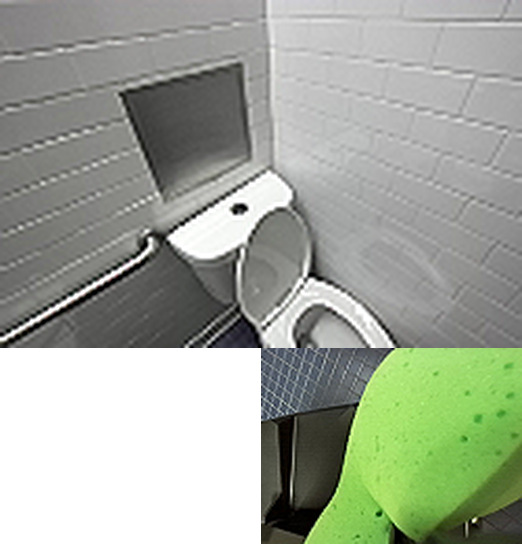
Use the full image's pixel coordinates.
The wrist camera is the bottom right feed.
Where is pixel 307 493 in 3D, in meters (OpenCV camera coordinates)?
(-0.209, 0.118, 0.438)

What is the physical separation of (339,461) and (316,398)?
419 mm

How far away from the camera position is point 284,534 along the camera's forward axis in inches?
10.51

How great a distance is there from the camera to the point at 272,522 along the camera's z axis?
40.0cm

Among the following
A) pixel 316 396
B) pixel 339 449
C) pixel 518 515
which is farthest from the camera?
pixel 316 396

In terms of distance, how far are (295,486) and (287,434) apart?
0.453 feet

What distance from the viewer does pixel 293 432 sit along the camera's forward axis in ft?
1.519

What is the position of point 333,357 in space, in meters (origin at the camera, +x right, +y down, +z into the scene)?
(-0.210, -0.319, 0.639)

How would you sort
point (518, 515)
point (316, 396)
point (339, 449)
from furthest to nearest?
point (316, 396) → point (518, 515) → point (339, 449)

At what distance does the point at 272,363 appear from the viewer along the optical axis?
0.771m

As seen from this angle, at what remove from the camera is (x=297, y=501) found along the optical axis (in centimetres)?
45.1

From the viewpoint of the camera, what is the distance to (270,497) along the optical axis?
447 millimetres

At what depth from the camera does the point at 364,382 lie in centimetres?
60.6

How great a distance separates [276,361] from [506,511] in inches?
40.09

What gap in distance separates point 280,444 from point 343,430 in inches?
8.23

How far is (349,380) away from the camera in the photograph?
0.626 m

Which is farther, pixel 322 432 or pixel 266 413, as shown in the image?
pixel 266 413

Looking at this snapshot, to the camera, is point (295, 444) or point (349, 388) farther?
point (349, 388)

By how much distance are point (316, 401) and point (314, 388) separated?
0.163 ft

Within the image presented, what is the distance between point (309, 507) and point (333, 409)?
25.0cm

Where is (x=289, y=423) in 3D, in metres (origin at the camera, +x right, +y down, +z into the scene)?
(-0.268, -0.058, 0.456)

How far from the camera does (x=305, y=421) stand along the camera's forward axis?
44.9 centimetres

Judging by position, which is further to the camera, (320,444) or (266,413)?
(266,413)
